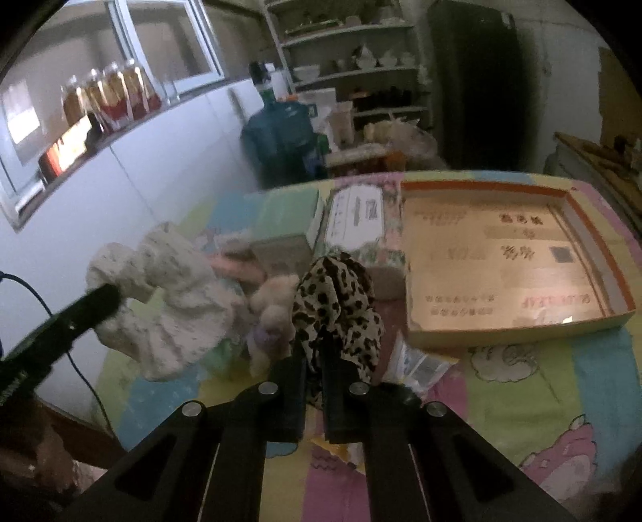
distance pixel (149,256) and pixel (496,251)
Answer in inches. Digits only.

12.6

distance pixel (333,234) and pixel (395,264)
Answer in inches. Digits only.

2.7

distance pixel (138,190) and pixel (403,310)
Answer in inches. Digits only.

21.2

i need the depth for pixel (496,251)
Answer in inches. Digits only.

8.9

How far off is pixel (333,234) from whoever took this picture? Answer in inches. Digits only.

9.1

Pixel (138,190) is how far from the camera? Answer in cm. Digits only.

40.5

